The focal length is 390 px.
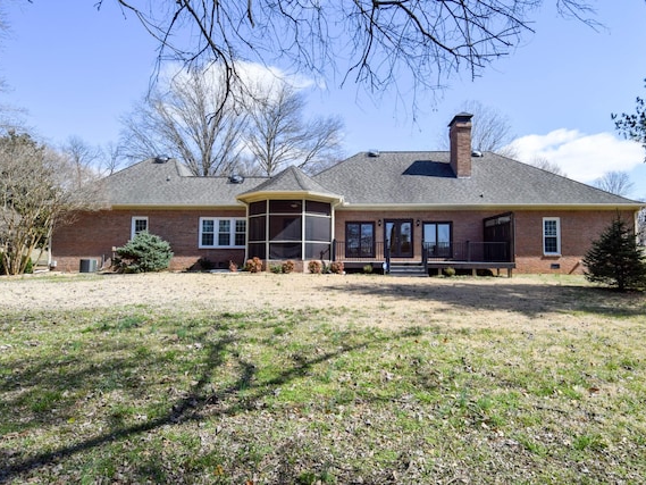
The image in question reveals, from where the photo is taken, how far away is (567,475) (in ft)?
8.00

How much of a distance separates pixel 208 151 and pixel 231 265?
57.6 feet

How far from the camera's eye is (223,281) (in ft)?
42.6

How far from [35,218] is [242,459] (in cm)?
1759

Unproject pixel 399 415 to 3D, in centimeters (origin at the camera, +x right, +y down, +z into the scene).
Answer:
(63, 143, 323)

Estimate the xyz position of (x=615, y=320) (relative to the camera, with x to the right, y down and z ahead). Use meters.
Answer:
(5.12, 1.37, 6.75)

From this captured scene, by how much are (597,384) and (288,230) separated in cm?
1316

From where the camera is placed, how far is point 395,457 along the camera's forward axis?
2649 millimetres

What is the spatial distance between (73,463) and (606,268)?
12.5 meters

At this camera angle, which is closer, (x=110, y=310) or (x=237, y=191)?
(x=110, y=310)

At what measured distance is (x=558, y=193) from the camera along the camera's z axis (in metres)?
18.0

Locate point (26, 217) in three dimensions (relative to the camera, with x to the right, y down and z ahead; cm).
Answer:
(-1175, -100, 1571)

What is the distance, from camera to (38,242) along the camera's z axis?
1741 cm

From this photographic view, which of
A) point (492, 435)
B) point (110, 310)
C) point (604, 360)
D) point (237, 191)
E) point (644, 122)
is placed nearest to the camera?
point (492, 435)

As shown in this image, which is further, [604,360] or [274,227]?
[274,227]

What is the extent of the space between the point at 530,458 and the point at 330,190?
16897 millimetres

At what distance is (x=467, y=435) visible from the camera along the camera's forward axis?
2.92 m

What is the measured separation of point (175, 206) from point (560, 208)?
17732mm

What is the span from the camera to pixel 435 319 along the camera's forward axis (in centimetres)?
662

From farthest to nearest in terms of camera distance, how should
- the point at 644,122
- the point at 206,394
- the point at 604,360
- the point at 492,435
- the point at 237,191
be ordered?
the point at 237,191
the point at 644,122
the point at 604,360
the point at 206,394
the point at 492,435

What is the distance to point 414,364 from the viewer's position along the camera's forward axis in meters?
4.36

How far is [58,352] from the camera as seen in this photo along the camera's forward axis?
4.70m

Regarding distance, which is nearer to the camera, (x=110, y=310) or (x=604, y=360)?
(x=604, y=360)
